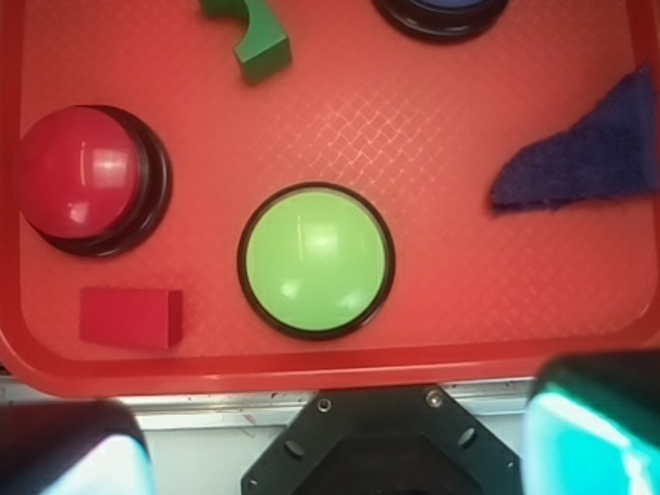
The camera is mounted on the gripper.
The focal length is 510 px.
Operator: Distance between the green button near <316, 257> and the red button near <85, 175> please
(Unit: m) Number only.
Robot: 0.129
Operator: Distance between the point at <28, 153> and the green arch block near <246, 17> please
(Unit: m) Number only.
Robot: 0.143
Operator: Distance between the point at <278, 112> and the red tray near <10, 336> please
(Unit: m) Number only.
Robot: 0.204
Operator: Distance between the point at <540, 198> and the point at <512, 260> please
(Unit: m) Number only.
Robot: 0.039
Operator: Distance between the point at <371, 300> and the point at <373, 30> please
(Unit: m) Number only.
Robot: 0.164
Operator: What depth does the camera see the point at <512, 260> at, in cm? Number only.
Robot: 29.5
